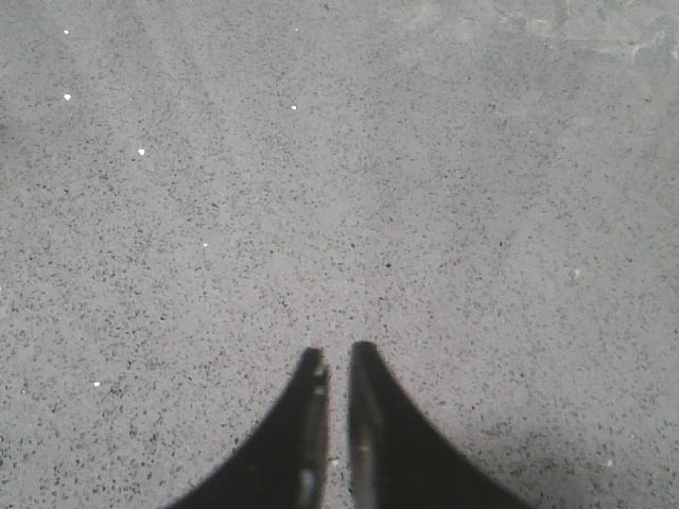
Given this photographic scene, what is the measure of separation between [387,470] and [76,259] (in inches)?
12.36

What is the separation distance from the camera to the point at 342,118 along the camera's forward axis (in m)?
0.41

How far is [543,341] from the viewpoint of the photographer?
29.3 cm

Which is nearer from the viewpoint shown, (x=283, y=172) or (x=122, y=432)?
(x=122, y=432)

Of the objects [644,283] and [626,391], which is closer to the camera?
[626,391]

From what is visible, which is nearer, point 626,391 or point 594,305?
point 626,391

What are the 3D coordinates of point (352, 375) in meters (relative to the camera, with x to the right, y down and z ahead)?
(0.003, 0.026, 0.100)

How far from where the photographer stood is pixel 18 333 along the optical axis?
301 mm

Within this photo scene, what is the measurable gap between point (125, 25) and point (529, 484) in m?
0.49

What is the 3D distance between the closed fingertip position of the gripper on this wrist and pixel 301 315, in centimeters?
19.0

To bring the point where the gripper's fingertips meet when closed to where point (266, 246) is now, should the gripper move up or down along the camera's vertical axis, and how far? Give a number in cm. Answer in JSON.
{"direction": "up", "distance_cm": 2.9}

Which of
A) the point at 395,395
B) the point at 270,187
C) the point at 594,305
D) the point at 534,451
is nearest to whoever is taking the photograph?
the point at 395,395

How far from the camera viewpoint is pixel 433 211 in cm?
35.0

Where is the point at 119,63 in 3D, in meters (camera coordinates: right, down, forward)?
(-0.188, -0.156, 0.458)

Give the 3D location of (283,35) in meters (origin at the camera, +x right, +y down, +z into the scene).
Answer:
(-0.048, -0.189, 0.480)

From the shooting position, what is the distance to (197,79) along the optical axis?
44.3 centimetres

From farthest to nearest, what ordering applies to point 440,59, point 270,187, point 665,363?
1. point 440,59
2. point 270,187
3. point 665,363

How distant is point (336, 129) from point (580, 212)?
0.18 m

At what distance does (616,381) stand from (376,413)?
0.807 feet

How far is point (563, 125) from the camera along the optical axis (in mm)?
399

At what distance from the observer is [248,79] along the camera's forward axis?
0.44 m

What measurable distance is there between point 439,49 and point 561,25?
4.65 inches

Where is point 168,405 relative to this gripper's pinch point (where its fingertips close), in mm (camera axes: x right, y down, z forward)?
(-91, 54, 158)

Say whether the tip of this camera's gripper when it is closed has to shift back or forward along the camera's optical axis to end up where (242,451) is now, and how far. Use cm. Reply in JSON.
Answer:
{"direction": "back", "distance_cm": 4.2}

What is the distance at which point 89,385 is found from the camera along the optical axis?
28.2 centimetres

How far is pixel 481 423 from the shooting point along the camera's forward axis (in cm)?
26.7

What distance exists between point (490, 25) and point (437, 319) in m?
0.31
